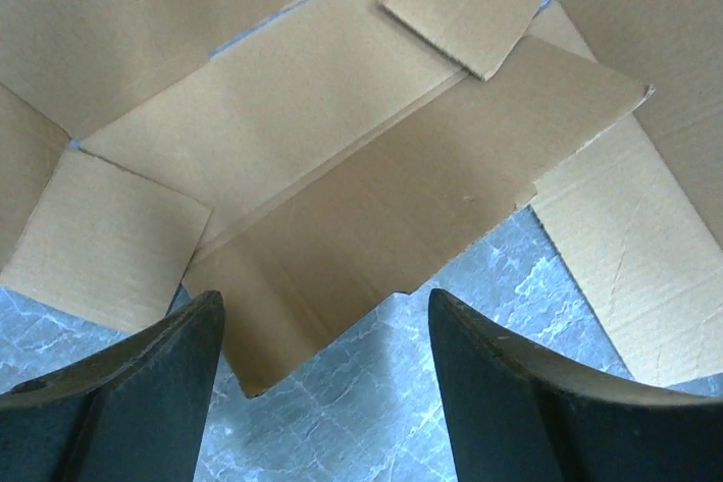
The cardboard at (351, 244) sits 1.1 in from the gripper's fingertips.
